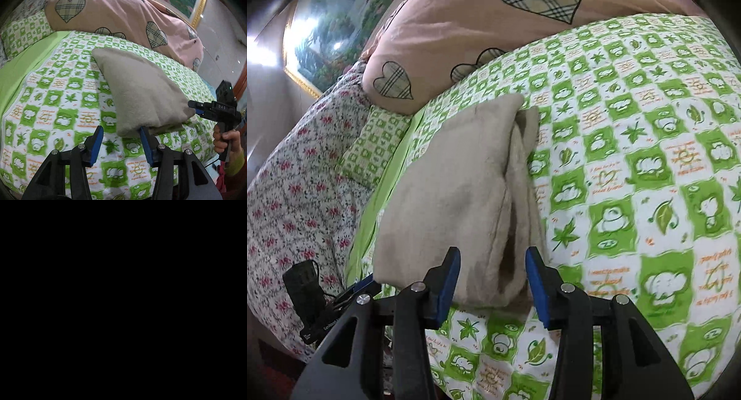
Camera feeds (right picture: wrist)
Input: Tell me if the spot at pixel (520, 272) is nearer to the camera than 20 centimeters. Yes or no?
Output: Yes.
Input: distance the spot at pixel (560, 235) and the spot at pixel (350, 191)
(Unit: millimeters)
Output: Roughly 783 millimeters.
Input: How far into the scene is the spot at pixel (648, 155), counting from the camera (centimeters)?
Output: Roughly 11.7 centimeters.
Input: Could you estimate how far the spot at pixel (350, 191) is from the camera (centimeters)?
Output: Roughly 60.7 centimeters.
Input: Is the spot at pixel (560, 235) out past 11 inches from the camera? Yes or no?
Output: No.
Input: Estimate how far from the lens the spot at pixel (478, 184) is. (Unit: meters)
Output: Roughly 0.177 meters.
